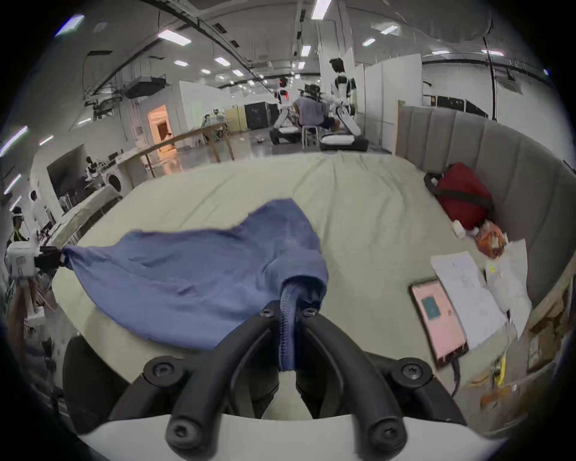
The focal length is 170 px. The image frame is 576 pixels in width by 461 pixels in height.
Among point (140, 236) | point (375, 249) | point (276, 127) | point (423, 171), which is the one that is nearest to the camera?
point (375, 249)

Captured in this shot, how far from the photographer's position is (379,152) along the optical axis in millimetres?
2556

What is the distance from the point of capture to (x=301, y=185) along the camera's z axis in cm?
58.6

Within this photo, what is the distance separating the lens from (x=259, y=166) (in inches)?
32.87

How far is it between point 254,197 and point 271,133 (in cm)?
345.7

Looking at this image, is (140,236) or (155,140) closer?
(140,236)

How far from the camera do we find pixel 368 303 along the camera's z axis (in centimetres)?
23.5

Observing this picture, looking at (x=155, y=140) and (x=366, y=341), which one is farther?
(x=155, y=140)

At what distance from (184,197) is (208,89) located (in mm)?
8116

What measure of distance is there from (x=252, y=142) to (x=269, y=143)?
817mm

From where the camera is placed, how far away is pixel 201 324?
0.163 m

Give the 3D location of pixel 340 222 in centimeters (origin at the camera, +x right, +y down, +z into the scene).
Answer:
(12.9, -1.9, 40.2)

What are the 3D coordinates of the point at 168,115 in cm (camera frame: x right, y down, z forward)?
(-479.0, -463.5, 467.2)

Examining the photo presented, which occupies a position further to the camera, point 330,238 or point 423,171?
point 423,171

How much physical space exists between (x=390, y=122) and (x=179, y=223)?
323.6 centimetres

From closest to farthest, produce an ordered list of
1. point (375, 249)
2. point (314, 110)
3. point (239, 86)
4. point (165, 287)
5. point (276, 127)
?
point (165, 287), point (375, 249), point (314, 110), point (276, 127), point (239, 86)

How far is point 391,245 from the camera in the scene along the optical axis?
32.5cm

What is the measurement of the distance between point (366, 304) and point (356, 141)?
236.6 centimetres

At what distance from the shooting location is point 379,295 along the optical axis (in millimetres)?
243

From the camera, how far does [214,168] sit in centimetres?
94.2

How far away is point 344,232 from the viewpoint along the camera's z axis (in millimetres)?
373

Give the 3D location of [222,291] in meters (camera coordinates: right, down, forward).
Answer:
(-0.109, 0.101, 0.259)

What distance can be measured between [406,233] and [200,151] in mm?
6243
